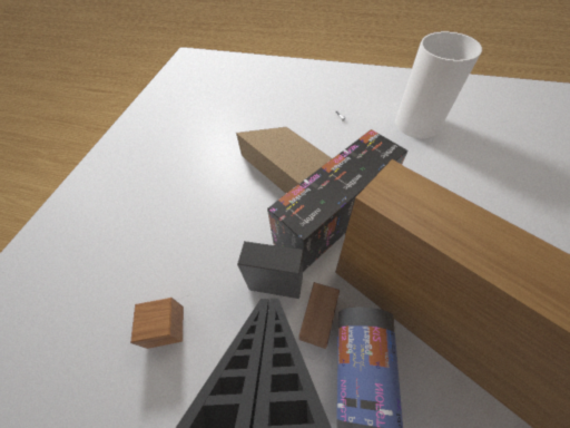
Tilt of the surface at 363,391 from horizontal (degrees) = 19 deg
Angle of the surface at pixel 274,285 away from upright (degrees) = 0 deg
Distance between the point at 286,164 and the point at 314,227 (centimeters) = 12.1 centimeters
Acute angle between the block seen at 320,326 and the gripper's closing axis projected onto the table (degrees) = 69 deg
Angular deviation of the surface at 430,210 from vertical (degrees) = 90 deg
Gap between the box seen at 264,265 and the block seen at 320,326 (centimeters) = 1.0 centimeters
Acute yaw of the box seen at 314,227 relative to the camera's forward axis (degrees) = 51 deg
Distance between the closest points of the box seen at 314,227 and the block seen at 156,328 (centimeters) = 11.5 centimeters
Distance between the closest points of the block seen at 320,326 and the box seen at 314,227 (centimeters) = 2.1 centimeters
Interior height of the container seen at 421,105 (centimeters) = 10.6 centimeters
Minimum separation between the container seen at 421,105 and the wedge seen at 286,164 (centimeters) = 11.2 centimeters
